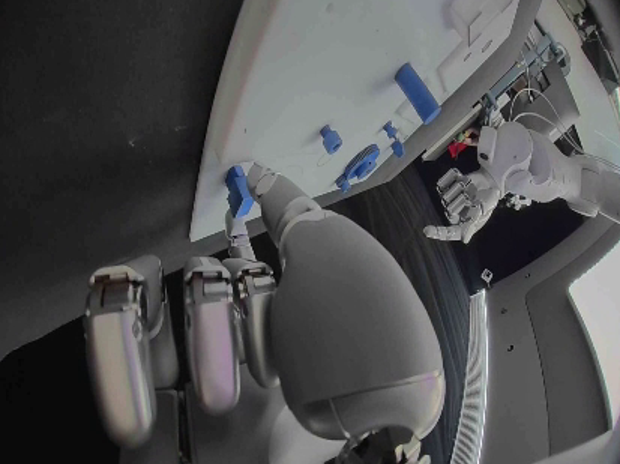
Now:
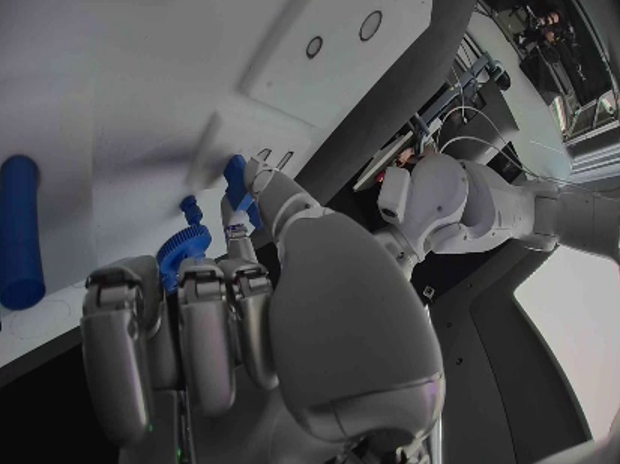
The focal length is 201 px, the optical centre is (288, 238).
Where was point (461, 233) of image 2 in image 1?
[528, 178]
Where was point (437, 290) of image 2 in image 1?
[495, 275]
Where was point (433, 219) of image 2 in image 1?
[510, 165]
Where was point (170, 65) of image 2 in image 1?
[432, 53]
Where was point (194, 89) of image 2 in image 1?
[430, 65]
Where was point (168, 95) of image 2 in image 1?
[425, 64]
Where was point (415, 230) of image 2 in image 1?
[499, 170]
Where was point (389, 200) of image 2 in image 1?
[485, 147]
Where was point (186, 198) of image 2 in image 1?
[389, 121]
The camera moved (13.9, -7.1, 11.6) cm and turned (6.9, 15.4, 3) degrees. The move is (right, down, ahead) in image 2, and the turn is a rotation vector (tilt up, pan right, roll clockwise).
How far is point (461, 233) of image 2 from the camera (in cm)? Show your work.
Match in image 1: (528, 178)
Lens distortion: too large to triangulate
Depth by eye ~ 19.3 cm
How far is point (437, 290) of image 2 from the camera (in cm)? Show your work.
Match in image 1: (495, 275)
Lens distortion: too large to triangulate
Depth by eye ~ 261.0 cm
